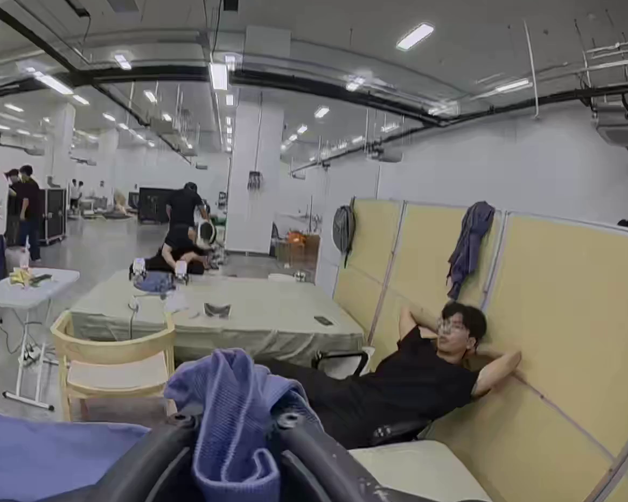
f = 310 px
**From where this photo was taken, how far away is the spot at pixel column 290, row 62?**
5.89 m or so.

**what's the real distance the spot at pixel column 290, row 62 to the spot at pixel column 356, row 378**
Somewhere around 6.57 m.

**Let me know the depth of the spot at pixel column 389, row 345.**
It's 2.15 m away.

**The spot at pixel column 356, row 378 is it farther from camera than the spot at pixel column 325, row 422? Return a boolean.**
true

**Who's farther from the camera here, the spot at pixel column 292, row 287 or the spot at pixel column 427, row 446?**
That would be the spot at pixel column 292, row 287.

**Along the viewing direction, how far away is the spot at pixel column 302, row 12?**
Somewhere near 5.08 m.

